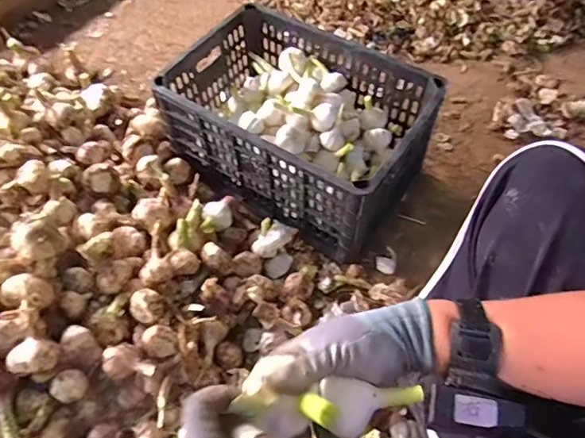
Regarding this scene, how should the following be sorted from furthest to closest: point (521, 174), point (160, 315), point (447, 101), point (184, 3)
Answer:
point (184, 3), point (447, 101), point (160, 315), point (521, 174)

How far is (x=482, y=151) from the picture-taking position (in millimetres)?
1052

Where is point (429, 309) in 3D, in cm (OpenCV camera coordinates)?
(11.4, 7.6, 39.9)

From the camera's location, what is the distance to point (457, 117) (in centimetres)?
112.0

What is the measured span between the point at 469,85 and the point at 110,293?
3.120 ft

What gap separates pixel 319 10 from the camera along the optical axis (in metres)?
1.32

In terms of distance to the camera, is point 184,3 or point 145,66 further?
point 184,3

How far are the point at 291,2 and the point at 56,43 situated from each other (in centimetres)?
67.2

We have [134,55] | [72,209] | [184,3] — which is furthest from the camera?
[184,3]

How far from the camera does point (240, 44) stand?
100.8 cm

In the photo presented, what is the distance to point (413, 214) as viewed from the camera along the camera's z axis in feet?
3.11

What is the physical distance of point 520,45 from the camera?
1218mm

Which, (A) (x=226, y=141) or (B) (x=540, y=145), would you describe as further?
(A) (x=226, y=141)

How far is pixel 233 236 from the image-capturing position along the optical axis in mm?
877

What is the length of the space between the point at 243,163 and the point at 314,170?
182 mm

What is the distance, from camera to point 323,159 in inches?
34.03

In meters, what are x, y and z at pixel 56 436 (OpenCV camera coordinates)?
(-0.317, 0.293, 0.633)

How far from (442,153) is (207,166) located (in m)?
0.51

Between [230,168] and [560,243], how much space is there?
1.989 ft

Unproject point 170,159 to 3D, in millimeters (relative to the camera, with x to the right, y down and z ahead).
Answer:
(-247, -120, 956)

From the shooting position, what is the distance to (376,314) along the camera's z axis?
40.4 centimetres

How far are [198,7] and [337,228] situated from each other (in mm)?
966
